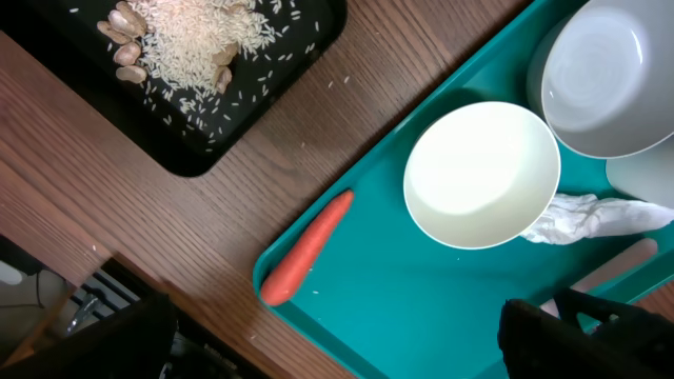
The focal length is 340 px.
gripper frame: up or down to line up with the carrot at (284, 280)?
Down

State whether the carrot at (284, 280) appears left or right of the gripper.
Left

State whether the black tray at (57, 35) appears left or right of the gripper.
Left

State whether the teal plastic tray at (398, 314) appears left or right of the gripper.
Right

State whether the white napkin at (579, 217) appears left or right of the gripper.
Right

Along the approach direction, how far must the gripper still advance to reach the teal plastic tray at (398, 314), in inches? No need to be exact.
About 8 in

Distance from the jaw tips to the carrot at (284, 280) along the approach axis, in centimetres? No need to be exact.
About 18 cm

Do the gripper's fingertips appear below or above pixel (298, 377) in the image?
Above

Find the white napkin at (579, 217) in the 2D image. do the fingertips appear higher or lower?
Lower

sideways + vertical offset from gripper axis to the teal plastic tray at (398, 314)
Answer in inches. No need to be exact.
3 in right / 8 in down

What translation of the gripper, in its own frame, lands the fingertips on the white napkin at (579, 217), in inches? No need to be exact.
9 in right / 3 in down / 8 in forward

